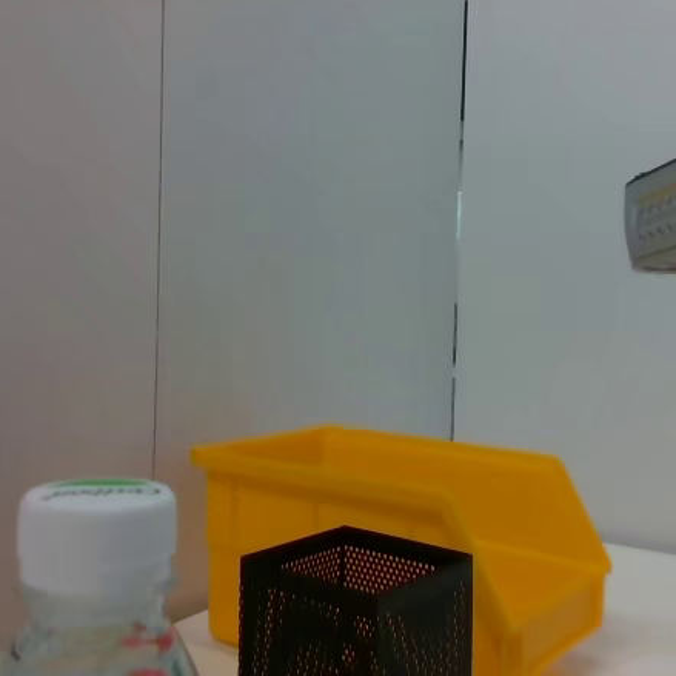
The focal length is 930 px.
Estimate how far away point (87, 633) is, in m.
0.190
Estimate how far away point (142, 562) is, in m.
0.193
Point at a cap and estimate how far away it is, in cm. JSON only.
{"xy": [99, 536], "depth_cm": 18.8}
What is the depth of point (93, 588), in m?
0.189
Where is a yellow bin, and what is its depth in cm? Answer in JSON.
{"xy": [505, 507], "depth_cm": 59.2}
